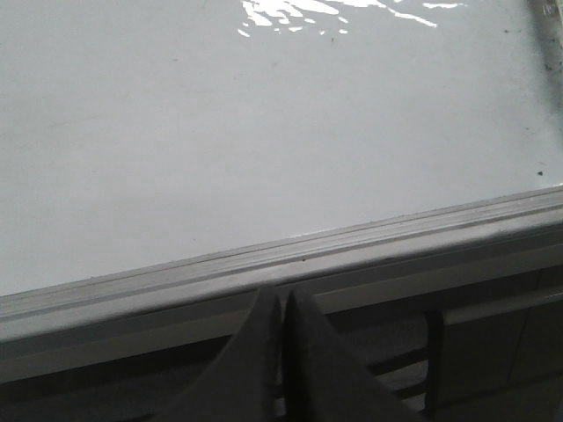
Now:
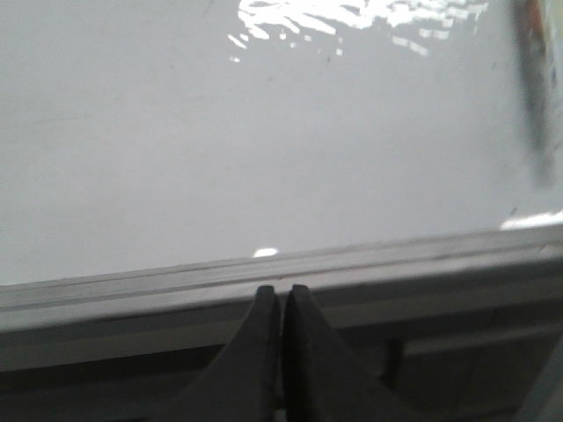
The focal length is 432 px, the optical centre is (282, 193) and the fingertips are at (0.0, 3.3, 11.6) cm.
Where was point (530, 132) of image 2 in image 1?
[549, 94]
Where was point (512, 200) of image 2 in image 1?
[537, 161]
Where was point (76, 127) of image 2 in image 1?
[86, 128]
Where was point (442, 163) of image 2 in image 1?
[460, 131]
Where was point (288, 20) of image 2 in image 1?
[289, 5]
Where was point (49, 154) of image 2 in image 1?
[62, 157]
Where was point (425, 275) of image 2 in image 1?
[454, 244]
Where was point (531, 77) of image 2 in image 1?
[545, 42]
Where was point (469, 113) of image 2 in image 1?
[483, 81]
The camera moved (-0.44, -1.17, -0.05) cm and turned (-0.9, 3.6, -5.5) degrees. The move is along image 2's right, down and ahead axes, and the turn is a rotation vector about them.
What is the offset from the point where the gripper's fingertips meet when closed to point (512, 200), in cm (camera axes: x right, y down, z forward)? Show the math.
In image 1: (537, 161)
Lens distortion: small
Without the rotation = (537, 161) rotated by (0.9, -3.6, 5.5) degrees = (504, 178)
Parallax in y = 178 − 200 = -22 px
Pixels from centre = 178 − 193 = -15 px
Depth = (focal length × move down − pixels from centre × move ahead) ÷ parallax = (432 × (-1.17) − (-15) × (-0.05)) ÷ (-22) = (-505.44 − 0.75) ÷ (-22) = -506.19 ÷ (-22) = 23.0 cm
Right of the camera ≈ 12.1 cm
Down from the camera ≈ 0.3 cm
Offset = (right, down, depth) − fingertips = (12.1, 0.3, 23.0) − (0.0, 3.3, 11.6) = (12.1, -3.0, 11.4) cm
Between the fingers? no
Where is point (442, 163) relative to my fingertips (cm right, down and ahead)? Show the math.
In image 1: (460, 131)
Lens distortion: small
Without the rotation = (460, 131) rotated by (0.9, -3.6, 5.5) degrees = (435, 141)
Parallax in y = 141 − 163 = -22 px
Pixels from centre = 141 − 193 = -52 px
Depth = (focal length × move down − pixels from centre × move ahead) ÷ parallax = (432 × (-1.17) − (-52) × (-0.05)) ÷ (-22) = (-505.44 − 2.6) ÷ (-22) = -508.04 ÷ (-22) = 23.1 cm
Right of the camera = (x − centre x) × depth ÷ focal length = (442 − 282) × 23.1 ÷ 432 = 8.6 cm
Down from the camera = (y − centre y) × depth ÷ focal length = (163 − 193) × 23.1 ÷ 432 = -1.6 cm
Offset = (right, down, depth) − fingertips = (8.6, -1.6, 23.1) − (0.0, 3.3, 11.6) = (8.6, -4.9, 11.5) cm
Between the fingers? no
